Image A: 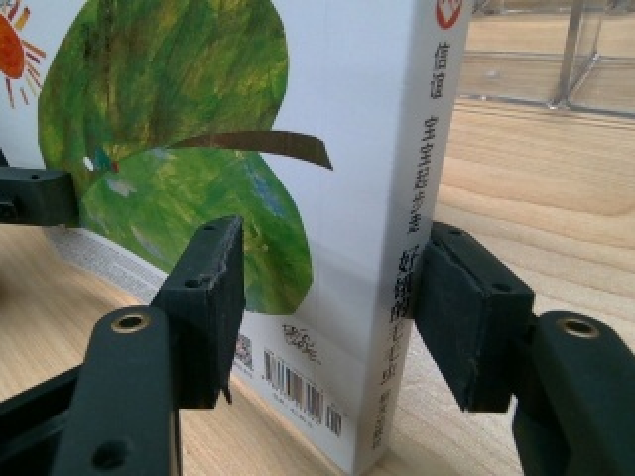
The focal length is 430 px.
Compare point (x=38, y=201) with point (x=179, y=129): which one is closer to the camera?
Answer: Point (x=179, y=129).
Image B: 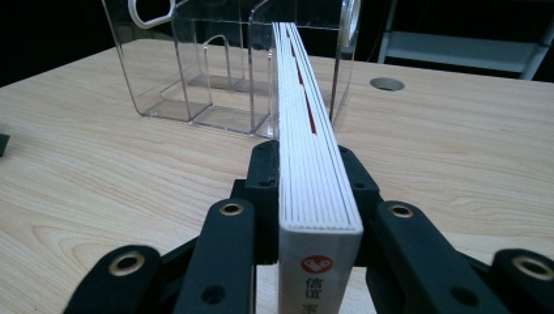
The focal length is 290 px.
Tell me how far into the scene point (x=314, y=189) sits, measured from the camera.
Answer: Approximately 7.2 centimeters.
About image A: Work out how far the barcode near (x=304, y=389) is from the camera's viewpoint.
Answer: Approximately 10.9 centimeters.
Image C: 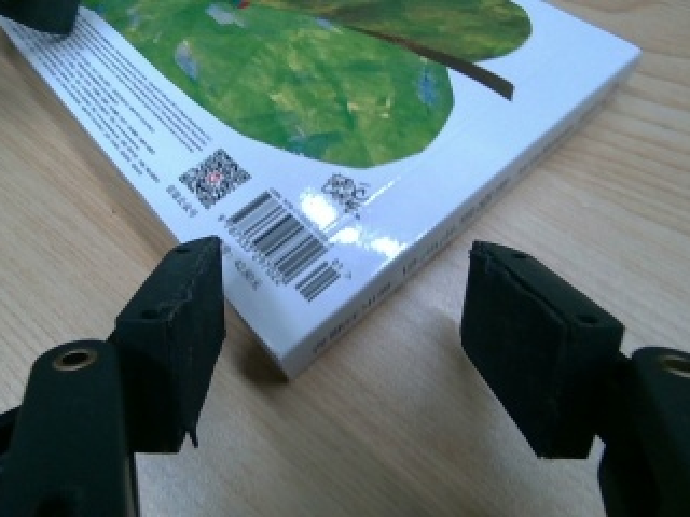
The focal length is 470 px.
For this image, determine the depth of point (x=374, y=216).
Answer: Approximately 11.6 centimeters.
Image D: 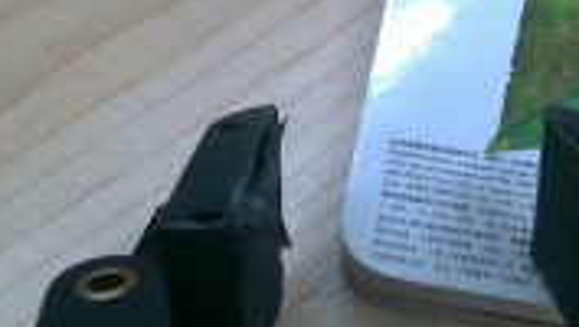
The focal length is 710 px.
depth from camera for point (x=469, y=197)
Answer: Approximately 11.7 centimeters.
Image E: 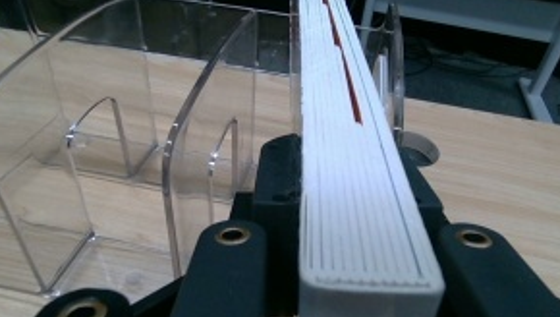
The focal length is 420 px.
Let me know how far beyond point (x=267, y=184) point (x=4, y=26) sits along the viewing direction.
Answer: Approximately 18.3 centimeters.
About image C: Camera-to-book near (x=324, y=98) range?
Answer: Approximately 13.3 centimeters.
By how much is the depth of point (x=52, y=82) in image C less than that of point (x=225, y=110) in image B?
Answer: 20.7 centimeters.
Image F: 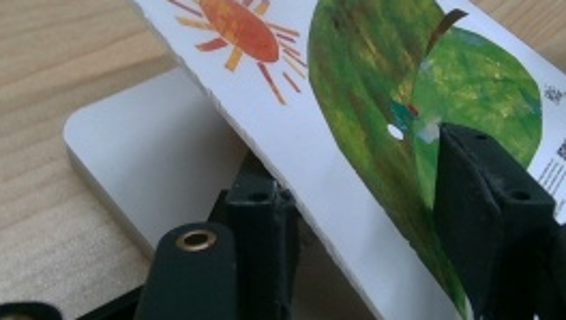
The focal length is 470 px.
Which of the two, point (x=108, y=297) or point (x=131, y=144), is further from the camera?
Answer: Point (x=131, y=144).
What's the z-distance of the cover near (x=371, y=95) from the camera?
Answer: Approximately 13.1 centimeters.
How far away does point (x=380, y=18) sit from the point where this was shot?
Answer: Approximately 16.8 centimeters.
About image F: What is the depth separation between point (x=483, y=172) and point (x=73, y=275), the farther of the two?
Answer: Approximately 4.2 centimeters.
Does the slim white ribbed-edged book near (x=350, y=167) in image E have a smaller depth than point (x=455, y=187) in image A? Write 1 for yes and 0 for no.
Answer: 1
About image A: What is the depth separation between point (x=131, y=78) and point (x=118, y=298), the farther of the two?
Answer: Approximately 10.1 centimeters.
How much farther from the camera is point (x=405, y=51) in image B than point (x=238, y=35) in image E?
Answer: 137.8 centimeters.
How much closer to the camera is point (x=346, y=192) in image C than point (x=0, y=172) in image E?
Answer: 6.4 centimeters.
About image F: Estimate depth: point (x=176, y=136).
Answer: Approximately 14.4 centimeters.
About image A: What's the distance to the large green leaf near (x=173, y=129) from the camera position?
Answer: Approximately 10.2 centimeters.
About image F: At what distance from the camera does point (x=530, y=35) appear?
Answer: Approximately 23.8 centimeters.
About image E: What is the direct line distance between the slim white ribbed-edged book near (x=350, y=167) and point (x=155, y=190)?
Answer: Approximately 25.3 centimeters.
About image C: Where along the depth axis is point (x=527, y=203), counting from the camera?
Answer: Approximately 13.1 centimeters.
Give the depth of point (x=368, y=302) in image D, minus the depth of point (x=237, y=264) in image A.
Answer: 2.8 centimeters.
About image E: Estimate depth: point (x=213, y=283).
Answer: Approximately 6.3 centimeters.
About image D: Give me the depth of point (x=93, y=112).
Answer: Approximately 13.7 centimeters.
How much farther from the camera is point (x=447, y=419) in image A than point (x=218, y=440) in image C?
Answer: 2.9 centimeters.
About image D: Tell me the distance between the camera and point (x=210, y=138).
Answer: Approximately 9.0 centimeters.
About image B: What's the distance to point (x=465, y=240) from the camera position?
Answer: Approximately 20.0 centimeters.
